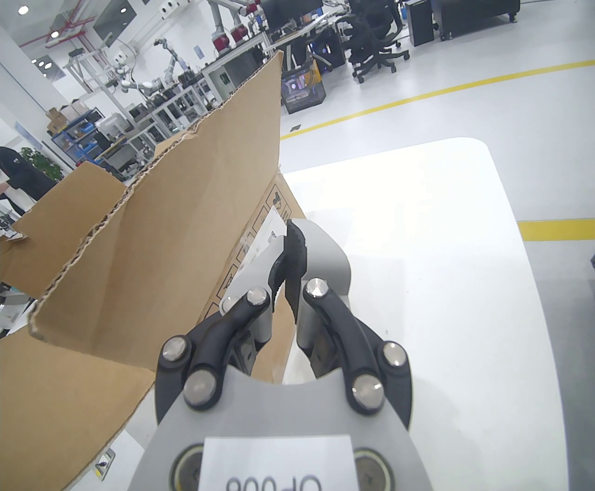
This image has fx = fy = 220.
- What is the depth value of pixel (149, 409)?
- 27.2 centimetres
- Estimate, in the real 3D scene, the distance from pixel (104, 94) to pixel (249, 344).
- 606.7 centimetres
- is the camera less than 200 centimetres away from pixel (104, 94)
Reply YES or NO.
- NO
